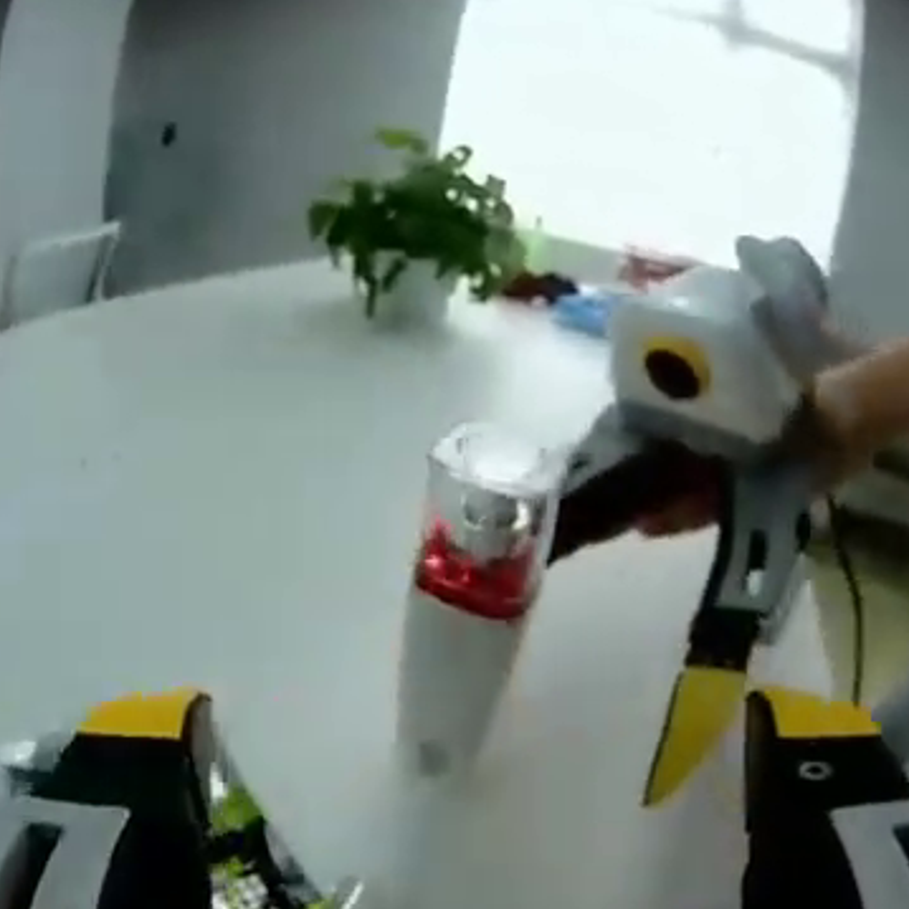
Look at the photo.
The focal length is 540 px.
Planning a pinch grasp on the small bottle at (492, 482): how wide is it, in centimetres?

3.8 cm

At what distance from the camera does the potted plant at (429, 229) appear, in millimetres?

786 mm

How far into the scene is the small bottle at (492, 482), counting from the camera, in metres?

0.147 m

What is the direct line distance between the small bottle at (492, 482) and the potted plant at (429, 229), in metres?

0.738 m

